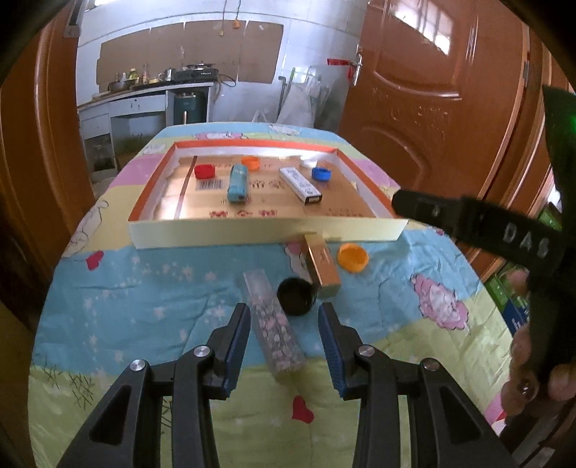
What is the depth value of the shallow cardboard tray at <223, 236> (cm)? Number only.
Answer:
19.3
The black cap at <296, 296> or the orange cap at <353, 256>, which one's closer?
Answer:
black cap
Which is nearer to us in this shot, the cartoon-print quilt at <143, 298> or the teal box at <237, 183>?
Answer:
cartoon-print quilt
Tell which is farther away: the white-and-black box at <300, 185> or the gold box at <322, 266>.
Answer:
white-and-black box
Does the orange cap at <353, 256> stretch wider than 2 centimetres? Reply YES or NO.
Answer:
YES.
